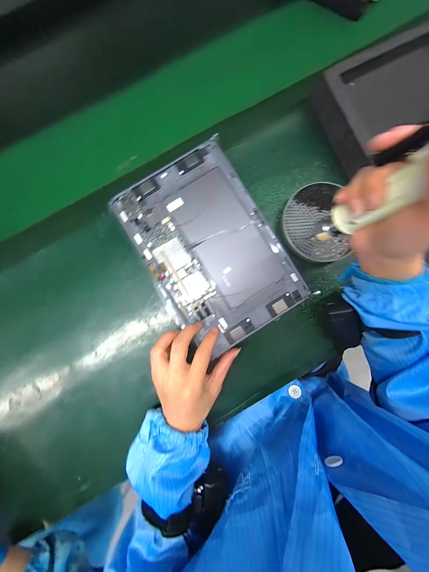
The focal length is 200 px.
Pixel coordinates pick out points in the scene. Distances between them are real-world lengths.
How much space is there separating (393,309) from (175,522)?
1.139 ft

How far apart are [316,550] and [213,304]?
0.738ft

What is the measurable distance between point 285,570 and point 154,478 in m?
0.139

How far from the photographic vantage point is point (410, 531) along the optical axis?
14.6 cm

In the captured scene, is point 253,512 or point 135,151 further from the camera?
point 135,151

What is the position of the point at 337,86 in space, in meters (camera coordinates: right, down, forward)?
(0.163, -0.264, 0.266)

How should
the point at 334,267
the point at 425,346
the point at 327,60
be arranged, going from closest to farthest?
the point at 425,346, the point at 334,267, the point at 327,60

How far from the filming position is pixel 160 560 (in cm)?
22.6

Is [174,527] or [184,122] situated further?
[184,122]

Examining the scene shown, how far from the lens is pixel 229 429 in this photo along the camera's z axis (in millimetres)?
324

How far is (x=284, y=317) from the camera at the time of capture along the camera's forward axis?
29.6 cm

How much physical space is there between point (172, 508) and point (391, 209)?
366 millimetres

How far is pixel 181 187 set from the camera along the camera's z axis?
27.9cm

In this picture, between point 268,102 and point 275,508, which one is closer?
point 275,508

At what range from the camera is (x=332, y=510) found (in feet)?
0.559

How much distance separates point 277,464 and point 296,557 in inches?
3.25

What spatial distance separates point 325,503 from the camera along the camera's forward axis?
172 mm

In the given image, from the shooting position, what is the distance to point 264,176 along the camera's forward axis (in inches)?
12.12

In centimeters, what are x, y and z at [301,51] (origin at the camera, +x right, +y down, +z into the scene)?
(16.9, -45.4, 38.8)

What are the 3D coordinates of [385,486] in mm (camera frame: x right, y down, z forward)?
(152, 177, 178)

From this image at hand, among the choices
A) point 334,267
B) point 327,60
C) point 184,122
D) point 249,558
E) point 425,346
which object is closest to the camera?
point 249,558

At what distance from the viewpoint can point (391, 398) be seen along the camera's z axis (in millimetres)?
240

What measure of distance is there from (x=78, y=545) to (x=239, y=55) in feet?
2.901
